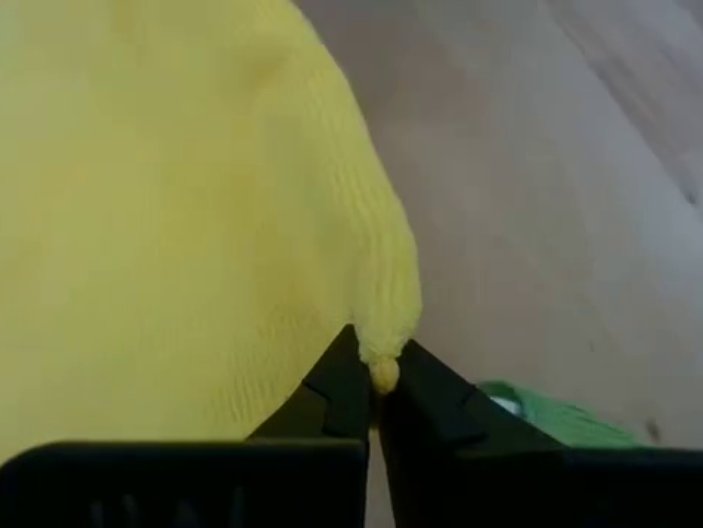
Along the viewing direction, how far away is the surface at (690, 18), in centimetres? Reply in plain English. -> The surface at (690, 18) has a depth from the camera of 19.0 cm.
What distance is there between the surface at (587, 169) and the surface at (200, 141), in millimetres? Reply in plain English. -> The surface at (200, 141) lies at a distance from the surface at (587, 169) of about 131 mm.
